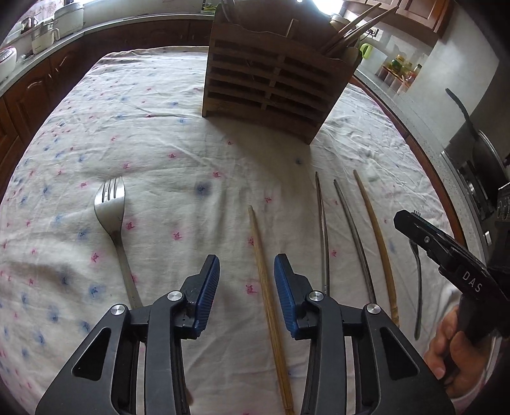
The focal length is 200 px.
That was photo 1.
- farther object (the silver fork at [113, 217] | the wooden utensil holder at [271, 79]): the wooden utensil holder
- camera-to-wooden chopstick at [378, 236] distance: 18.3cm
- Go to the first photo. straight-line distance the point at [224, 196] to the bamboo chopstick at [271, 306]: 9.4cm
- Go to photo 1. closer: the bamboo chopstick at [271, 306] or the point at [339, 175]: the bamboo chopstick at [271, 306]
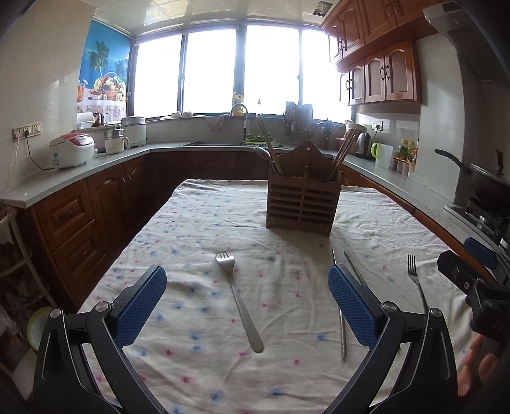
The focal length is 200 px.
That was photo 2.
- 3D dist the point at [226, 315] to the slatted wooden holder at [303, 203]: 25.9cm
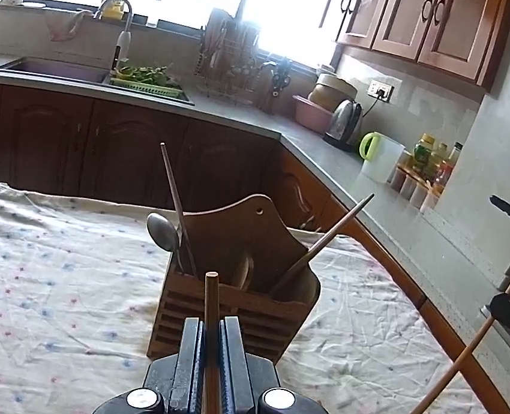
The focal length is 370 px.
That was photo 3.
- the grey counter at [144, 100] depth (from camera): 123.0cm
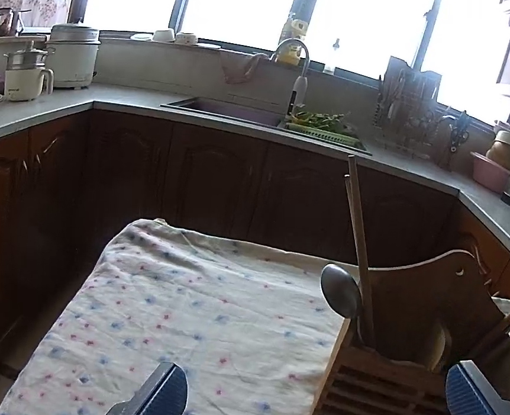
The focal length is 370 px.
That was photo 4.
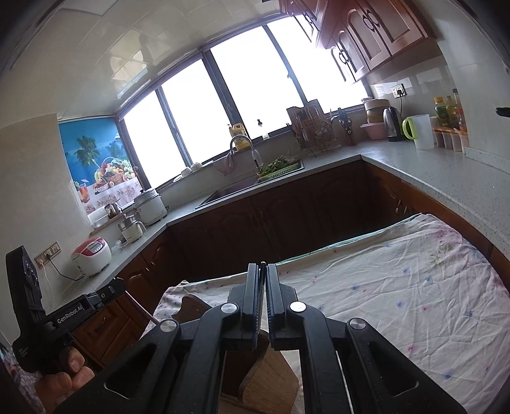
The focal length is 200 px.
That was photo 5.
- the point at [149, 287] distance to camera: 107.3cm
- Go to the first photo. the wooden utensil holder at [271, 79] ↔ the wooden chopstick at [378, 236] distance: 20.4cm
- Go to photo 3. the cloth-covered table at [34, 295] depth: 36.5cm
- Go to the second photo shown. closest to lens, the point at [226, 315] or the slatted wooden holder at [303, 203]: the point at [226, 315]
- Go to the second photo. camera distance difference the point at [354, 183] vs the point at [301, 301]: 77.4cm
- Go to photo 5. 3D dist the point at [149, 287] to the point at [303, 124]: 154.7cm
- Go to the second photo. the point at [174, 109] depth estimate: 194.7cm
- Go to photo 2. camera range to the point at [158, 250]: 32.3cm
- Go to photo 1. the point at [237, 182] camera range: 17.3cm
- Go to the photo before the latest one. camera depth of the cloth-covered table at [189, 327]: 37.9cm
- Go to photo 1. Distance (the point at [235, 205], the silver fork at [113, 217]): 9.8cm
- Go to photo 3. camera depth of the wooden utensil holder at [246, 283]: 33.3cm
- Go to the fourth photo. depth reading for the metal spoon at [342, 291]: 21.0cm
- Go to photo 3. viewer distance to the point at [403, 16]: 124.8cm
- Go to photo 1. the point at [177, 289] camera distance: 11.8cm
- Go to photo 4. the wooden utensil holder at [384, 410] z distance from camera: 23.7cm
